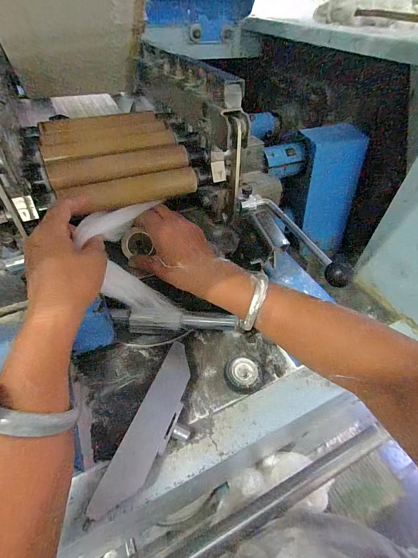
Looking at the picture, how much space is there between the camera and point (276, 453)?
538 millimetres

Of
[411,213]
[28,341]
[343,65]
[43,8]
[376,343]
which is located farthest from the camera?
[343,65]

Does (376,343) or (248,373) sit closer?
(376,343)

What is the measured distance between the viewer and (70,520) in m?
0.271

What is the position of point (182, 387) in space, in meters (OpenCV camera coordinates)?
(-0.033, 0.135, 0.340)

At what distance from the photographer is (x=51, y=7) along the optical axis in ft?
1.039

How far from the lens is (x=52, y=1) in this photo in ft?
1.023

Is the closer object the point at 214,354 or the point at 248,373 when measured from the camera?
the point at 248,373

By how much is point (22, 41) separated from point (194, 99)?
0.217m

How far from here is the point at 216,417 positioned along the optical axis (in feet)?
1.113

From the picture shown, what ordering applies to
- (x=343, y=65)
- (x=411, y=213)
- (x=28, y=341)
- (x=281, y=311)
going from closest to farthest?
1. (x=28, y=341)
2. (x=281, y=311)
3. (x=411, y=213)
4. (x=343, y=65)

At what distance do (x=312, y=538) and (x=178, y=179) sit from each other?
0.409 m

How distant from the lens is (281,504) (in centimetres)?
34.1

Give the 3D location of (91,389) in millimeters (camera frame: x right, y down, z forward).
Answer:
(-153, 143, 356)

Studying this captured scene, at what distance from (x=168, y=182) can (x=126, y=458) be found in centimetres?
32.9

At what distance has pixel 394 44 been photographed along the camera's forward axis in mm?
362

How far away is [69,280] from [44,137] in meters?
0.255

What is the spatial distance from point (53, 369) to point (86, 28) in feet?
1.356

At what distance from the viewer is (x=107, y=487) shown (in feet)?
0.868

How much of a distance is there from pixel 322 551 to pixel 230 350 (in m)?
0.224

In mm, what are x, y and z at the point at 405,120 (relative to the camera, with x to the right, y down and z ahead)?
(300, -243, 420)

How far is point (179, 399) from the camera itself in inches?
13.05

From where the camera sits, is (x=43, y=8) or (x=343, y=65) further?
(x=343, y=65)
